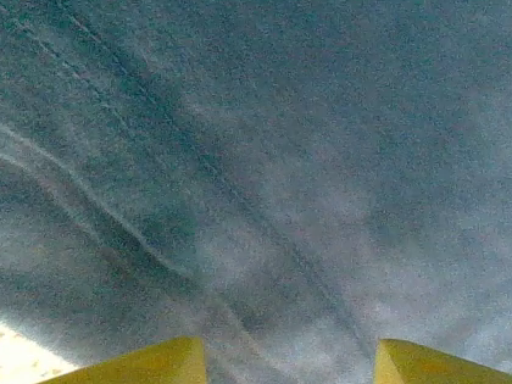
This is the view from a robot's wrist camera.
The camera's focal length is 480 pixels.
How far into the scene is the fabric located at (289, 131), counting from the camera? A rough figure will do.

around 10 centimeters

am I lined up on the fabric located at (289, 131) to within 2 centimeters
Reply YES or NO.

NO

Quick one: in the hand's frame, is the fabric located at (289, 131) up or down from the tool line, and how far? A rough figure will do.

up by 4 centimeters

